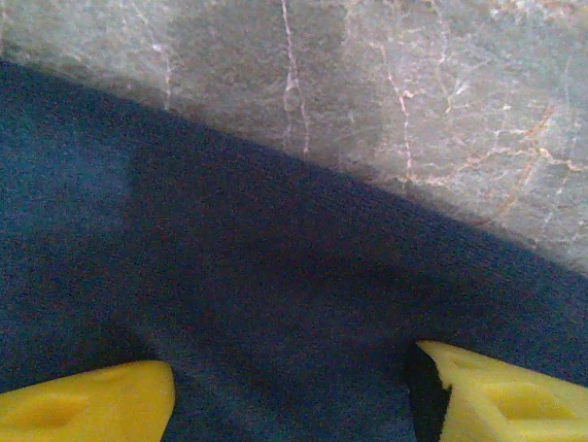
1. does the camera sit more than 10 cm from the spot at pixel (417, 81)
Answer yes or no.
no
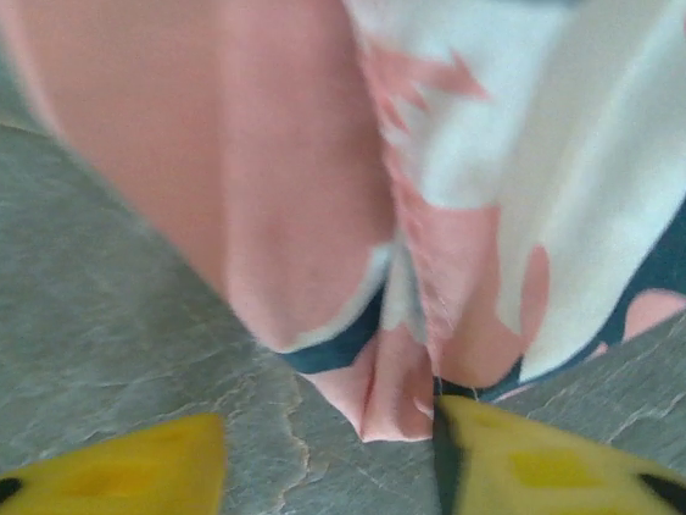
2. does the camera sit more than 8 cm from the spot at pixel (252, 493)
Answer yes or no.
yes
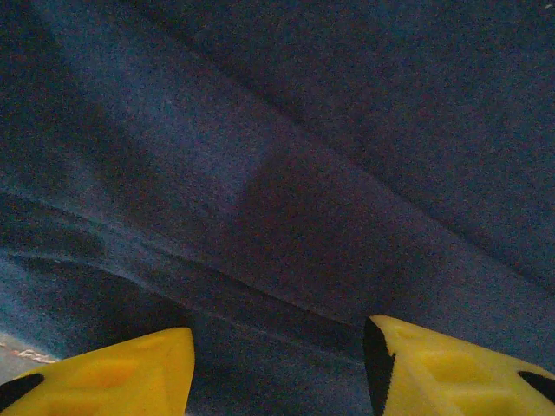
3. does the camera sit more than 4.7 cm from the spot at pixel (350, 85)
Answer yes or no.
yes
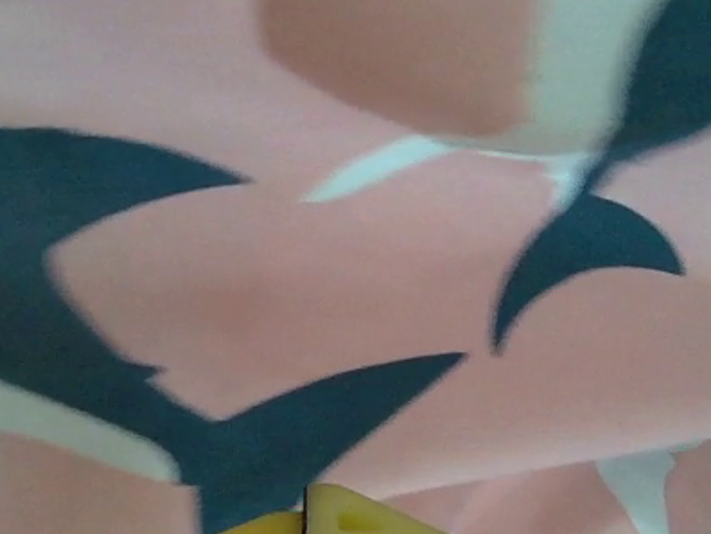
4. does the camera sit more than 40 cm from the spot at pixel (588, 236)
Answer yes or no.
no
